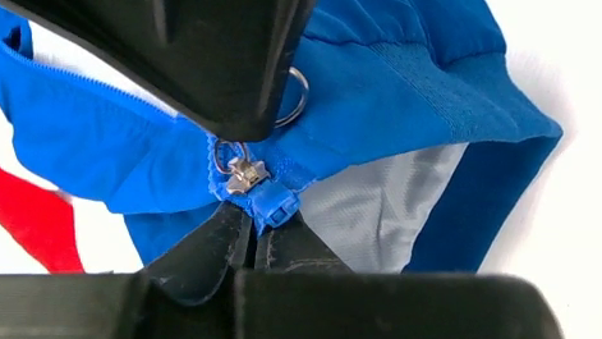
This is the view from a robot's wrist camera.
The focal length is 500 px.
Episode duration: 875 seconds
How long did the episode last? The episode lasted 875 seconds.
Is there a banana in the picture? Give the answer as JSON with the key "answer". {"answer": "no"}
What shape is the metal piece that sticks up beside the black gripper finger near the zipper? It is a round ring.
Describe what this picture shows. Black gripper fingers are close to a zipper slider with a metal ring on a blue fabric item, with a white surface behind it.
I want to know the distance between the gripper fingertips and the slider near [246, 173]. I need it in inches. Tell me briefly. roughly 1.1 inches
